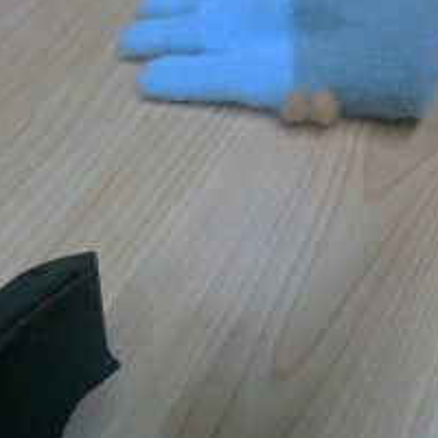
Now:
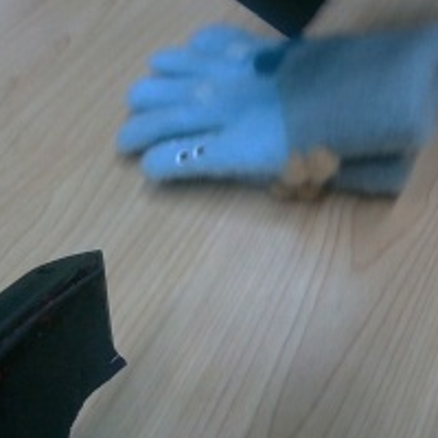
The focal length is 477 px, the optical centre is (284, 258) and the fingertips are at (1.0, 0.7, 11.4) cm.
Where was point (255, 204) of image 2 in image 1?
[261, 125]
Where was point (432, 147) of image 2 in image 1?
out of view
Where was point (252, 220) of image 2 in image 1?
[259, 140]
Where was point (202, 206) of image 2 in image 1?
[204, 124]
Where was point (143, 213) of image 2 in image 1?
[138, 129]
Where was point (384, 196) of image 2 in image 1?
[404, 121]
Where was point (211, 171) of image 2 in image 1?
[210, 97]
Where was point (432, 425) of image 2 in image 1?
out of view
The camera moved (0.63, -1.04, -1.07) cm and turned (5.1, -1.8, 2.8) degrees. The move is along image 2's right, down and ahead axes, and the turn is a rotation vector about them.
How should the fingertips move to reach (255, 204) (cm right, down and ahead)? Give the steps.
In image 1: (261, 125)
Lens distortion: small
Corrected for the turn = (261, 125) rotated by (-5.1, 1.8, -2.8) degrees = (271, 171)
Disparity in y = 171 - 204 = -33 px
Pixels from centre = 171 - 258 = -87 px
Depth = (focal length * move down - pixels from centre * move ahead) / disparity = (477 * (-1.04) - (-87) * (-1.07)) / (-33) = (-496.08 - 93.09) / (-33) = -589.17 / (-33) = 17.9 cm
Right of the camera = (x - centre x) * depth / focal length = (255 - 284) * 17.9 / 477 = -1.1 cm
Down from the camera = (y - centre y) * depth / focal length = (204 - 258) * 17.9 / 477 = -2.0 cm
From the fingertips = (right, down, depth) - fingertips = (-1.1, -2.0, 17.9) - (1.0, 0.7, 11.4) = (-2.1, -2.7, 6.5) cm
Between the fingers? no
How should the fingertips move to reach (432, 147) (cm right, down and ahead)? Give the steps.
In image 1: out of view, so can't triangulate
Depth by eye: about 17.8 cm
Right of the camera = (x - centre x) * depth / focal length = (432 - 284) * 17.8 / 477 = 5.5 cm
Down from the camera = (y - centre y) * depth / focal length = (147 - 258) * 17.8 / 477 = -4.1 cm
From the fingertips = (right, down, depth) - fingertips = (5.5, -4.1, 17.8) - (1.0, 0.7, 11.4) = (4.5, -4.8, 6.4) cm
Between the fingers? no
